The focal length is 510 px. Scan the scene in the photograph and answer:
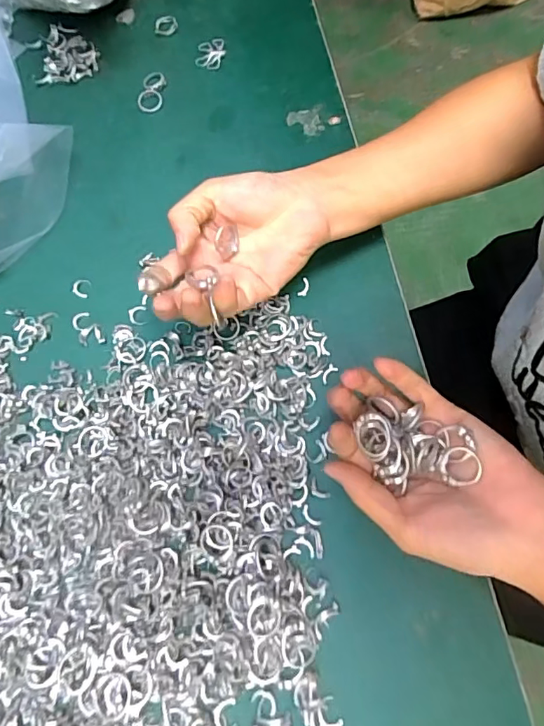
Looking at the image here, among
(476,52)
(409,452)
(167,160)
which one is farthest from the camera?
(476,52)

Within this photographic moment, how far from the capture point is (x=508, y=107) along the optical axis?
0.32 meters

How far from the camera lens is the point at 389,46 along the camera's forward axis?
1.34m

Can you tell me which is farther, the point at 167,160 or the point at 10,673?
the point at 167,160

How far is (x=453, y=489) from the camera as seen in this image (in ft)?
0.94

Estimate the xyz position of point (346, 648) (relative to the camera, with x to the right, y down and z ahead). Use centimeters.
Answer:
(4.3, 15.2, 32.2)

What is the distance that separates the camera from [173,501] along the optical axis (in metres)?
0.34

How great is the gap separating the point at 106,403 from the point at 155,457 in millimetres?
52

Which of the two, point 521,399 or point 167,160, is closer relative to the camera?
point 521,399

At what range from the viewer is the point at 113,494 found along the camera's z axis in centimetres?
34.2

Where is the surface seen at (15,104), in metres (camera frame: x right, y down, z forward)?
(-0.235, -0.242, 0.431)

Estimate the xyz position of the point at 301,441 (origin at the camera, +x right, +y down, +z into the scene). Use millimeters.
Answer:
(20, 44, 346)

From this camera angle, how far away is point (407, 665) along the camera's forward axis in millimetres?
319

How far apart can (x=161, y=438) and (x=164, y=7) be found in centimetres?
42.0

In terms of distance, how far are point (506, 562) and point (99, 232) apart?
34.8cm

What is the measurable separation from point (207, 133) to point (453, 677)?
41.4 centimetres

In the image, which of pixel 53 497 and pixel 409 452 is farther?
pixel 53 497

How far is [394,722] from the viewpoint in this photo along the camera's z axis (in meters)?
0.31

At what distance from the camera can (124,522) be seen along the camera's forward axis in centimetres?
33.5

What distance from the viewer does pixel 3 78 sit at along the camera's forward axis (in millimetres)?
449

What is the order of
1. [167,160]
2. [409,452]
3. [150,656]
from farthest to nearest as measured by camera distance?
1. [167,160]
2. [150,656]
3. [409,452]

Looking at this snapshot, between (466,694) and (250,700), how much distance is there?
11.7 centimetres

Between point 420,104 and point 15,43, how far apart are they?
1098 mm
